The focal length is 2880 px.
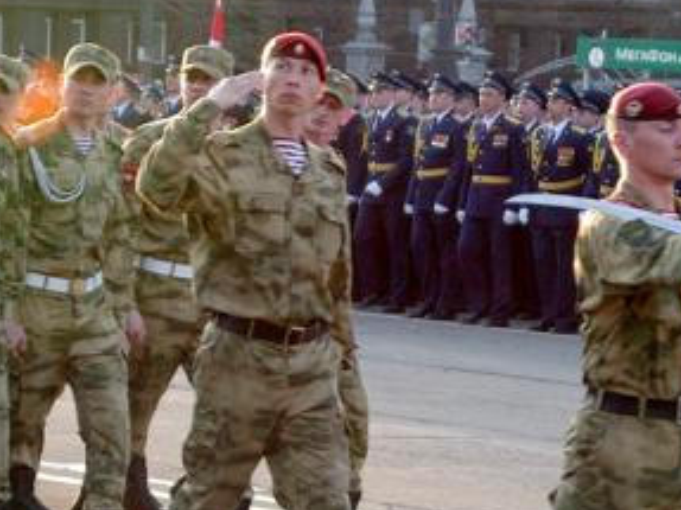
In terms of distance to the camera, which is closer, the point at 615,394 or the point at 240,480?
the point at 615,394

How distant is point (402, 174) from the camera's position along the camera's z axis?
86.3 ft

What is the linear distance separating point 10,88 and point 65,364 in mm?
1439

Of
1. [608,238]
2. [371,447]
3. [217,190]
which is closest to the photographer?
[608,238]

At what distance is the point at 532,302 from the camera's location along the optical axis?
2559 centimetres

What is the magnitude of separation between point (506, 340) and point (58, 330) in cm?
1197

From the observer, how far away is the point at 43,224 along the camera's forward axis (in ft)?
38.0

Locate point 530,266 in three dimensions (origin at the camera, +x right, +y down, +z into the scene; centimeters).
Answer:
(167, 10, 2537)

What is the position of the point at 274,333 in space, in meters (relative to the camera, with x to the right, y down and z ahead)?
(-0.21, 0.24, 8.94)

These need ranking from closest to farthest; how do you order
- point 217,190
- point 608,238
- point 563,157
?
point 608,238
point 217,190
point 563,157

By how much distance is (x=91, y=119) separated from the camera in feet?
38.7

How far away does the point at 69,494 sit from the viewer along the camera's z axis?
13.2 m

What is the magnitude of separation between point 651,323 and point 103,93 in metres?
4.80

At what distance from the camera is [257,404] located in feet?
29.2

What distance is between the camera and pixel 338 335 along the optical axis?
9.21 metres

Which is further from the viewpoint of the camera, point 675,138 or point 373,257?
point 373,257

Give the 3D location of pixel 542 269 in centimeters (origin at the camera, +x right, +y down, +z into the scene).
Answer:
(171, 12, 2441)

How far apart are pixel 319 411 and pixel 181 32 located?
61203 millimetres

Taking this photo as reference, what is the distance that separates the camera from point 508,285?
25.0 metres

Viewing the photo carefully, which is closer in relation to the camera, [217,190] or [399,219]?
[217,190]

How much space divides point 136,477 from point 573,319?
39.7 ft

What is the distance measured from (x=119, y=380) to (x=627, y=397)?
4.35m

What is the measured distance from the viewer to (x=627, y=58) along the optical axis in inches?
1565
